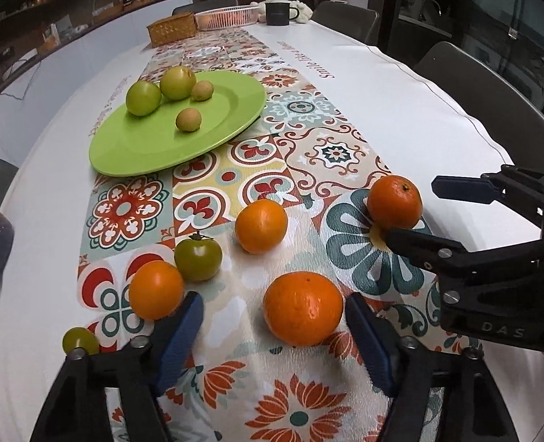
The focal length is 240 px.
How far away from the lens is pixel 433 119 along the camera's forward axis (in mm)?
257

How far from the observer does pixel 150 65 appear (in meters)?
0.427

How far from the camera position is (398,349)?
6.6 cm

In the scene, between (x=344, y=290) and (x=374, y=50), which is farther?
(x=374, y=50)

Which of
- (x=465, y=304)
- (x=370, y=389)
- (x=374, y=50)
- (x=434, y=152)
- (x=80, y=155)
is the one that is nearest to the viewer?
(x=465, y=304)

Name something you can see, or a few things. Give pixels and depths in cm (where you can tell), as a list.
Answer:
- tabletop [411, 99]: 28.6 cm
- small green fruit [80, 340]
- green plate [234, 99]: 24.7 cm
- stemmed orange [394, 202]: 13.7 cm
- dark green persimmon [198, 259]: 12.7 cm
- large orange [302, 308]: 9.9 cm

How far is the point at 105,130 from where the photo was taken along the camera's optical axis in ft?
0.743

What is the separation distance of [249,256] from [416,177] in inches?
6.59

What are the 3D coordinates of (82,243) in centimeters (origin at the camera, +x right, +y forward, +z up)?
(-16.8, 16.0, -1.7)

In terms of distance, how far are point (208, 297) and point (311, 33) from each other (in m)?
0.734

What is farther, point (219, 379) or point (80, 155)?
point (80, 155)

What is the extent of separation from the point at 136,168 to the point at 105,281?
3.82 inches

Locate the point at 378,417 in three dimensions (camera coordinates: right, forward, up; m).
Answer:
(0.061, 0.090, -0.111)

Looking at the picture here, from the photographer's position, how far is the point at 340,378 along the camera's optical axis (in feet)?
0.350

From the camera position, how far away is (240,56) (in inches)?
15.06

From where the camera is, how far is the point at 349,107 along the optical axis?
0.837ft

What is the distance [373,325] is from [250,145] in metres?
0.181

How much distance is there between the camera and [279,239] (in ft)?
0.462
